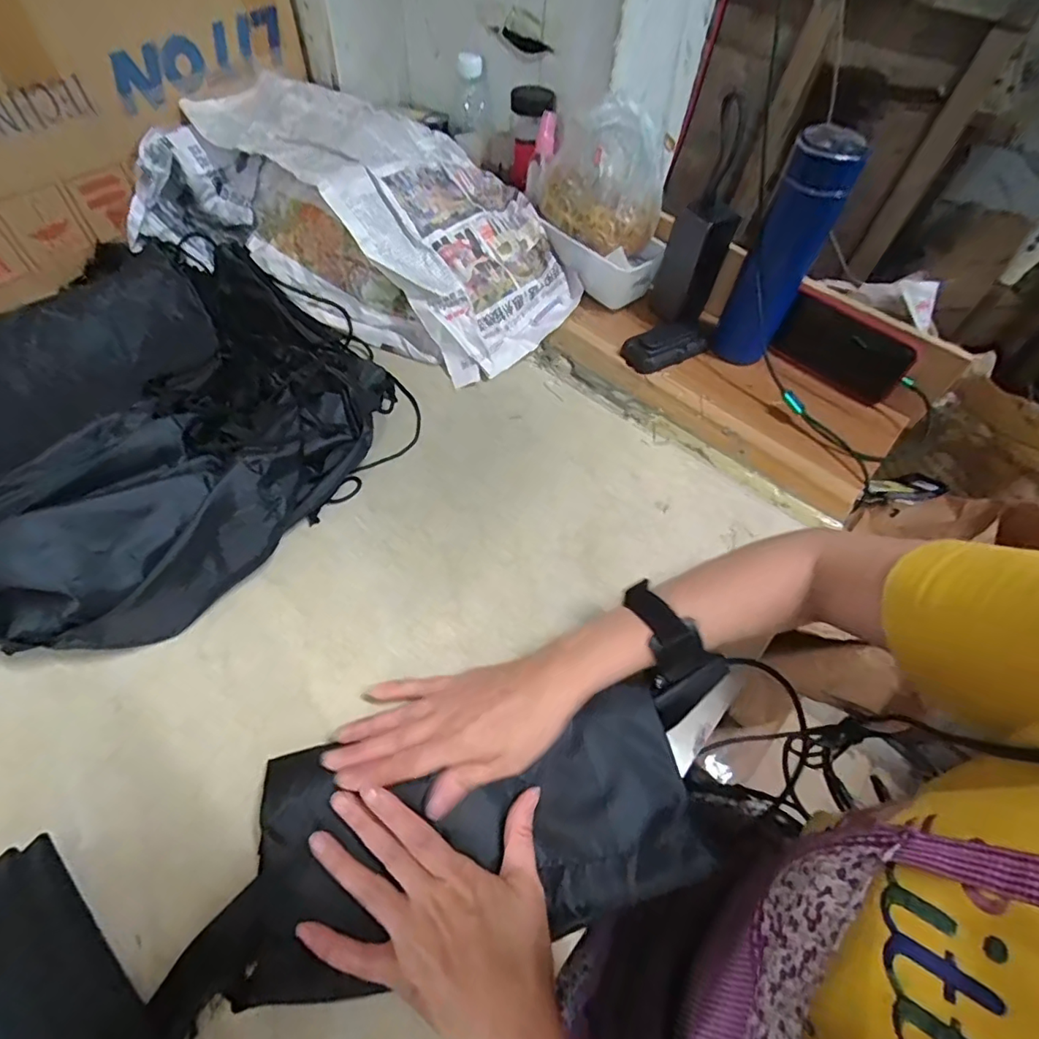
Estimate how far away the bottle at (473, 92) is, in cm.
69.4
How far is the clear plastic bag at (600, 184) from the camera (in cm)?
62.8
